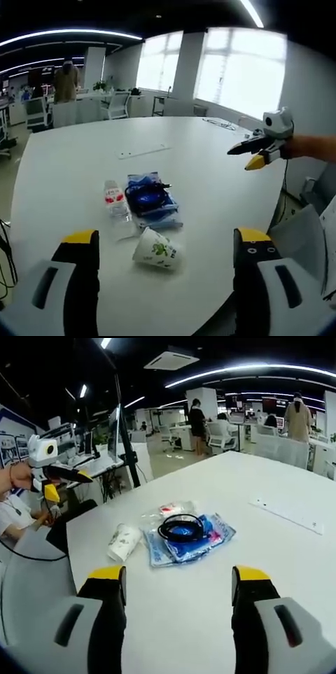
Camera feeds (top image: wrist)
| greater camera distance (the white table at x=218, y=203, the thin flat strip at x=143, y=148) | thin flat strip |
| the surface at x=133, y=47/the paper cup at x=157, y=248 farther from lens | surface at x=133, y=47 |
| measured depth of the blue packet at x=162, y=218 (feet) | 1.1 |
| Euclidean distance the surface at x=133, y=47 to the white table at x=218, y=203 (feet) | 18.8 |
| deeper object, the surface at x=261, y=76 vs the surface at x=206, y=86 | surface at x=206, y=86 |
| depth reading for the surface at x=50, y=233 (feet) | 0.8 |
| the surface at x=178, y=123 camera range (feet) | 4.2 |
